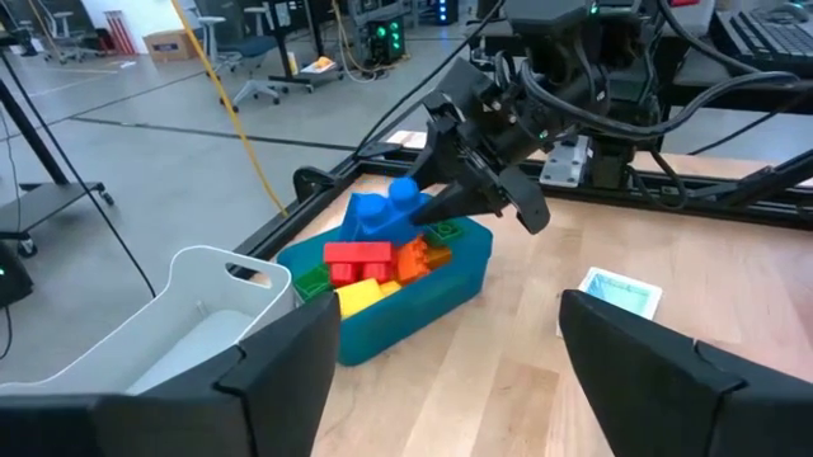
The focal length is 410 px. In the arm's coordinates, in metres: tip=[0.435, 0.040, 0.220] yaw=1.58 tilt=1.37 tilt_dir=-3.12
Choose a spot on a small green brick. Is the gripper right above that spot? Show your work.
Small green brick: at (445, 232)
Where the gripper would land: below the picture
Offset right in the picture ~ 0.017 m
Offset up in the picture ~ 0.278 m
Picture right, in the arm's axes = (cos(yaw), sin(yaw)) = (cos(1.58), sin(1.58)) = (-0.009, 1.000)
Picture up, in the arm's axes = (-sin(yaw), cos(yaw)) = (-1.000, -0.009)
Move = offset right * picture right + offset up * picture up = 0.017 * (-0.009, 1.000) + 0.278 * (-1.000, -0.009) = (-0.278, 0.014) m
Target = tip + move = (0.435, 0.040) + (-0.278, 0.014) = (0.157, 0.054) m
Length of the move = sqrt((-0.278)**2 + 0.014**2) = 0.278 m
Lined up (within 0.02 m)? 0.278 >= 0.02, so no
